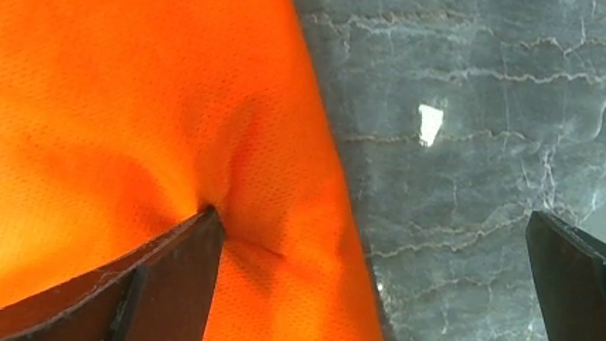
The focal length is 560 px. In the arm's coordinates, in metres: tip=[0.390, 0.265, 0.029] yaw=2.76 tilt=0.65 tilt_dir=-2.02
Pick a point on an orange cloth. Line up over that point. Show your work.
Orange cloth: pixel (122, 84)
Spot straight below the gripper: (370, 208)
Gap right in the image ≈ -0.061 m
Gap up in the image ≈ 0.039 m
Image right, in the arm's axes = (cos(yaw), sin(yaw)) = (cos(2.76), sin(2.76)) = (-0.928, 0.372)
Image up, in the arm's axes = (-sin(yaw), cos(yaw)) = (-0.372, -0.928)
Move = gap right × image right + gap up × image up = -0.061 × (-0.928, 0.372) + 0.039 × (-0.372, -0.928) = (0.042, -0.059) m
Goal = tip + move = (0.390, 0.265) + (0.042, -0.059) = (0.432, 0.206) m
Distance to move = √(0.042² + (-0.059)²) = 0.072 m
Lined up before the move (within 0.02 m)? 0.072 ≥ 0.02, so no
